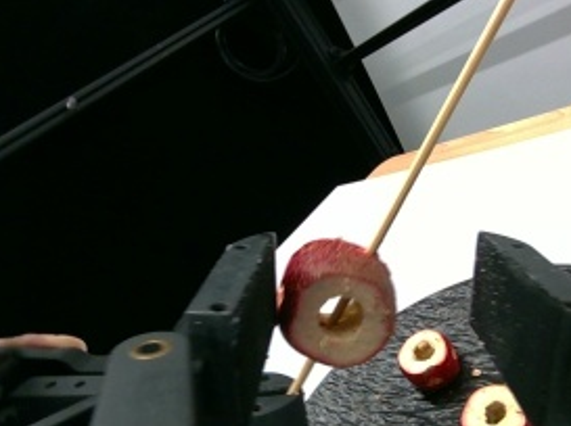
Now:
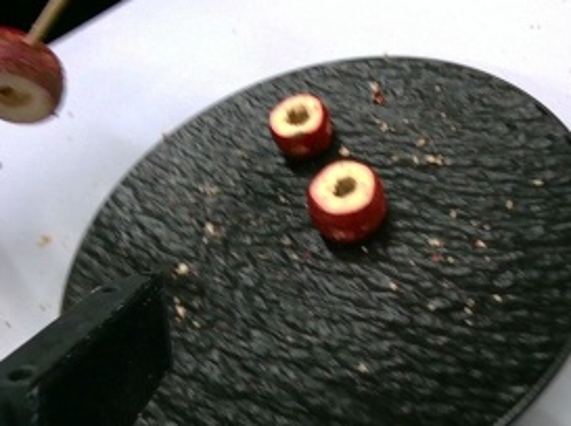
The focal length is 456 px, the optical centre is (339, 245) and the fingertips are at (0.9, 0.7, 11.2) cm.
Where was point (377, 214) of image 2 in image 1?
out of view
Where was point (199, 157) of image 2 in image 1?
[342, 411]
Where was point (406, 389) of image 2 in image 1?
out of view
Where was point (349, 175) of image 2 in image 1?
[495, 399]
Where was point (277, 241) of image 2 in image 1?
out of view
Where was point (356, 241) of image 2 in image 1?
out of view
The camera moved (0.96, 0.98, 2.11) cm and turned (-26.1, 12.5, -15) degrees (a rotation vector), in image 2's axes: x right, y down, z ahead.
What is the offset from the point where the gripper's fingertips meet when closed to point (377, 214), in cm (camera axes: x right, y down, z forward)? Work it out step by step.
In image 1: out of view, so can't triangulate
Depth by eye ≈ 17.2 cm
Right of the camera = (x − centre x) × depth / focal length = (377 − 339) × 17.2 / 456 = 1.4 cm
Down from the camera = (y − centre y) × depth / focal length = (214 − 245) × 17.2 / 456 = -1.2 cm
Offset = (right, down, depth) − fingertips = (1.4, -1.2, 17.2) − (0.9, 0.7, 11.2) = (0.5, -1.9, 6.0) cm
Between the fingers? no
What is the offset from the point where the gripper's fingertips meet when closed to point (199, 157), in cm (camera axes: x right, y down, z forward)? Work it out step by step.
In image 1: (342, 411)
Lens distortion: small
Corrected for the turn = (342, 411) rotated by (26.1, -12.5, 15) degrees = (228, 181)
Shift in x = 228 − 199 = 29 px
Pixels from centre = 228 − 339 = -111 px
Depth = (focal length × move right − pixels from centre × move ahead) / shift = (456 × 0.96 − (-111) × 2.11) / 29 = (437.76 − (-234.21)) / 29 = 671.97 / 29 = 23.2 cm
Right of the camera = (x − centre x) × depth / focal length = (199 − 339) × 23.2 / 456 = -7.1 cm
Down from the camera = (y − centre y) × depth / focal length = (157 − 245) × 23.2 / 456 = -4.5 cm
Offset = (right, down, depth) − fingertips = (-7.1, -4.5, 23.2) − (0.9, 0.7, 11.2) = (-8.0, -5.2, 12.0) cm
Between the fingers? no
